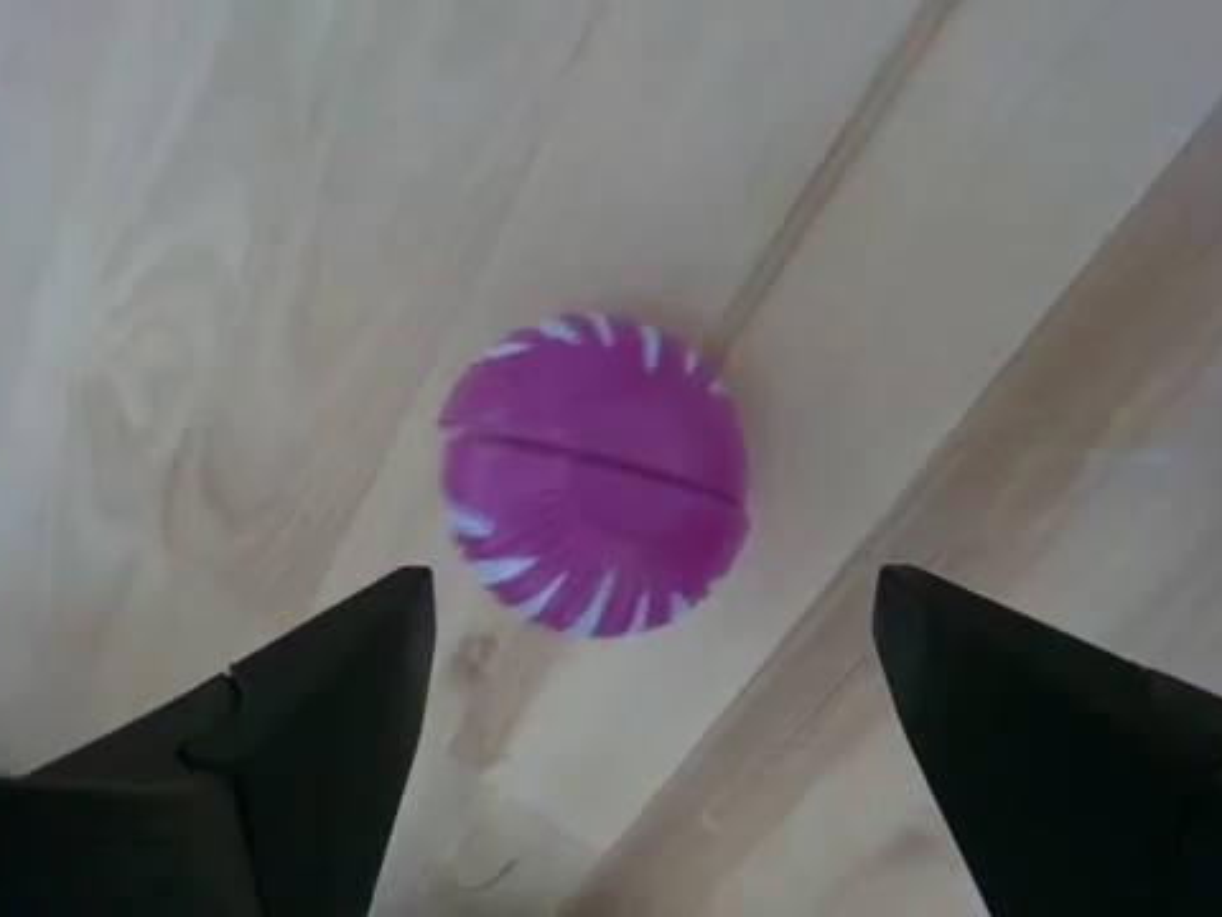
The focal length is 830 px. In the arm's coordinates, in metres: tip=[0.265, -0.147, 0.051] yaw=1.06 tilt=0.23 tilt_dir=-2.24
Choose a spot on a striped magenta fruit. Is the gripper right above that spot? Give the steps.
Striped magenta fruit: pixel (594, 477)
Going straight down, the gripper lands at: (684, 543)
Error right in the image ~ -0.013 m
Error up in the image ~ 0.011 m
Image right, in the arm's axes = (cos(yaw), sin(yaw)) = (cos(1.06), sin(1.06)) = (0.489, 0.872)
Image up, in the arm's axes = (-sin(yaw), cos(yaw)) = (-0.872, 0.489)
Move = error right * image right + error up * image up = -0.013 * (0.489, 0.872) + 0.011 * (-0.872, 0.489) = (-0.016, -0.006) m
Target = tip + move = (0.265, -0.147) + (-0.016, -0.006) = (0.249, -0.153) m
Distance to move = sqrt((-0.016)**2 + (-0.006)**2) = 0.017 m
Lined up (within 0.02 m)? 0.017 < 0.02, so yes
